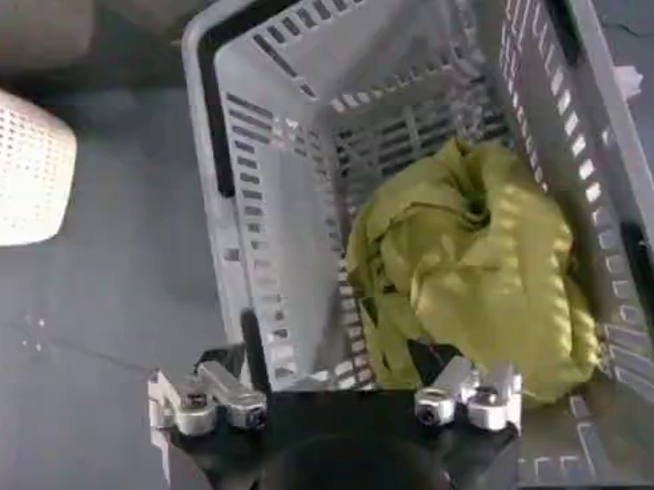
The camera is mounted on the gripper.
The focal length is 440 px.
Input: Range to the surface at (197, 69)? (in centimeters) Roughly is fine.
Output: 39 cm
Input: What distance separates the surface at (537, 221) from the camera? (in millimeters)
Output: 346 mm
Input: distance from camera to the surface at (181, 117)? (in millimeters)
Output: 653 mm
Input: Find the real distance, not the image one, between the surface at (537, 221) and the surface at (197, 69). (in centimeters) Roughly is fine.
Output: 31 cm
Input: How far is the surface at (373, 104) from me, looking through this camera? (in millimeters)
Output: 544 mm
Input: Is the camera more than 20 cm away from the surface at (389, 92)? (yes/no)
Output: yes
